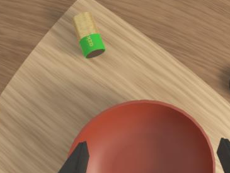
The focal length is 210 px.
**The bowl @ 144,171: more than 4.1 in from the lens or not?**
yep

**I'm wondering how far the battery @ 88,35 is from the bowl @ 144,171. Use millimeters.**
Roughly 169 mm in a straight line.

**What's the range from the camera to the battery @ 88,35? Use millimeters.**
Depth: 229 mm.

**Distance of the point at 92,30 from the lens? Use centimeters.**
Its depth is about 23.1 cm.

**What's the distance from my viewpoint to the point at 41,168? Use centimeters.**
23.1 cm, roughly.

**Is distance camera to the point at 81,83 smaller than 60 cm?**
yep

